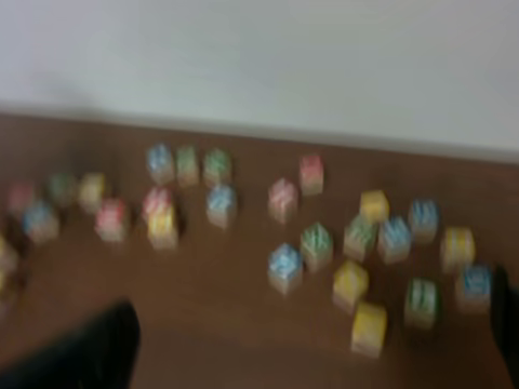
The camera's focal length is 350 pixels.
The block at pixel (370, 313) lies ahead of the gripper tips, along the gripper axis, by 8.2in.
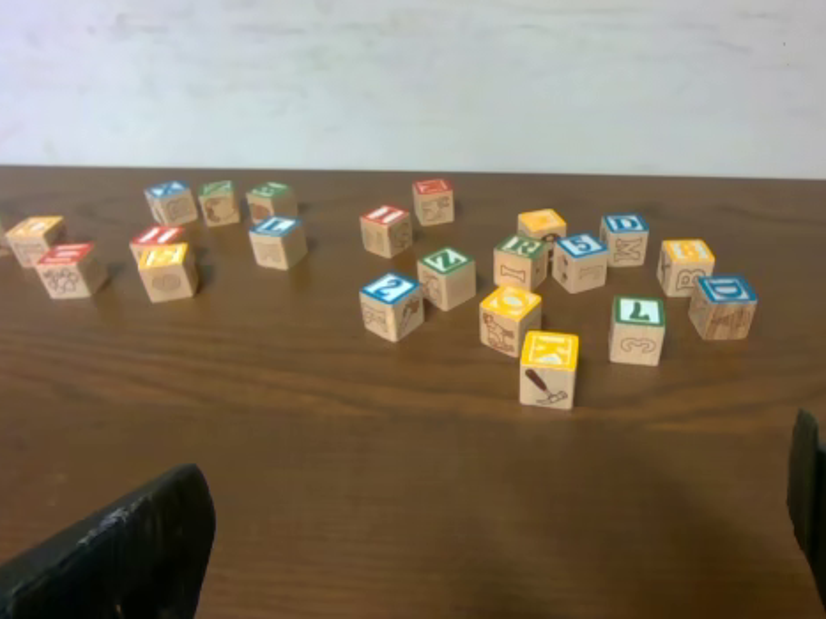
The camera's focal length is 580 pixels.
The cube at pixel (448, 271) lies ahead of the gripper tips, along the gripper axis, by 11.4in.
